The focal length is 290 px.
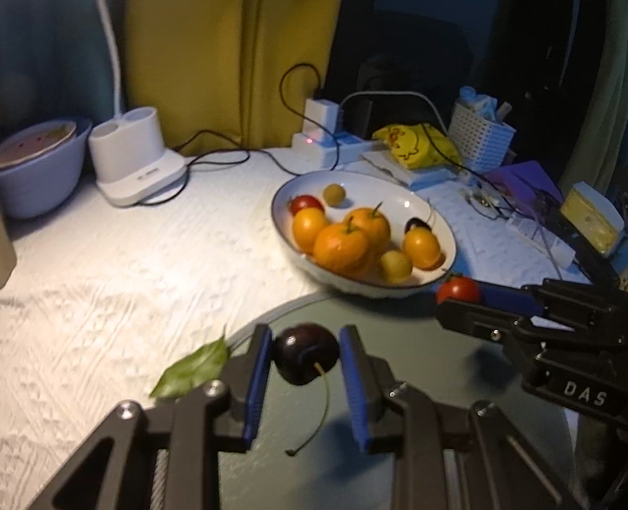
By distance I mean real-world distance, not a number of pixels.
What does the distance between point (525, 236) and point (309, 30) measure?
40.2cm

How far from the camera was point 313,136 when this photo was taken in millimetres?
394

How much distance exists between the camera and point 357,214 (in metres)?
0.236

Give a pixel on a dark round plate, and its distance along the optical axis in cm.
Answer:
(357, 494), 11.8 cm

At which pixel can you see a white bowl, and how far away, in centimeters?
(443, 235), 27.0 centimeters

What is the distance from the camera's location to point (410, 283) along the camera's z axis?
0.234 meters

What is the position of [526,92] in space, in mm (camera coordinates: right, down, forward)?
(736, -559, 687)

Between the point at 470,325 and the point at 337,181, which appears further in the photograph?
the point at 337,181

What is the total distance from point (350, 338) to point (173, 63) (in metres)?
0.345

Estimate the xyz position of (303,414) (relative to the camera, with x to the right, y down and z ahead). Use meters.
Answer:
(-0.005, 0.092, 0.152)

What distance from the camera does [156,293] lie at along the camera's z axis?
19.4 cm

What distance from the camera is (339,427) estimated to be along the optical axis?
14.9 centimetres

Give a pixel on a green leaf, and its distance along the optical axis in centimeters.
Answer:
(193, 368), 15.7 centimeters

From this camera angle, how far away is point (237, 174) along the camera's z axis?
0.341 m

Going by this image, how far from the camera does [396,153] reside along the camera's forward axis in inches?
15.27

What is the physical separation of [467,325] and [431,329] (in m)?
0.080

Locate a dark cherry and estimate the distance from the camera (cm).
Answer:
[305, 352], 11.3 cm

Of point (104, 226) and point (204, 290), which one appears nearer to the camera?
point (204, 290)

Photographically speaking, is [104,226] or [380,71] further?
[380,71]

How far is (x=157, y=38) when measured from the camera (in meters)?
0.225

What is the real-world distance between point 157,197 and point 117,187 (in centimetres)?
5.1
